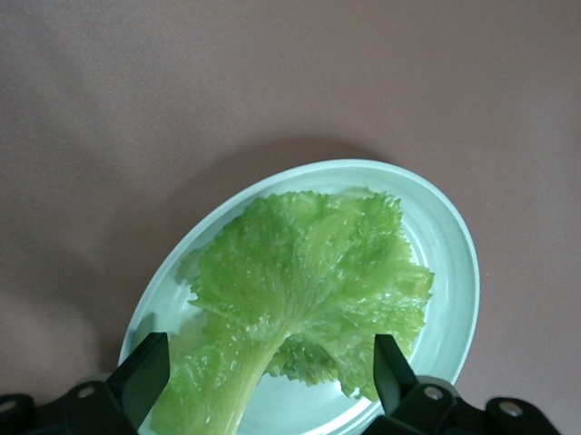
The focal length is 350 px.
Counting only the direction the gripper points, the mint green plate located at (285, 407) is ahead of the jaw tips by 30mm.
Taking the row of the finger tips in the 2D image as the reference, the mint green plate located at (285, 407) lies below it.
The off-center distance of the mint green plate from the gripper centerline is 6mm to the right.
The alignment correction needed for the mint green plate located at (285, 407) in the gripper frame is 6mm to the right and 46mm down.
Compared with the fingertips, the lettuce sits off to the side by 19mm to the right.
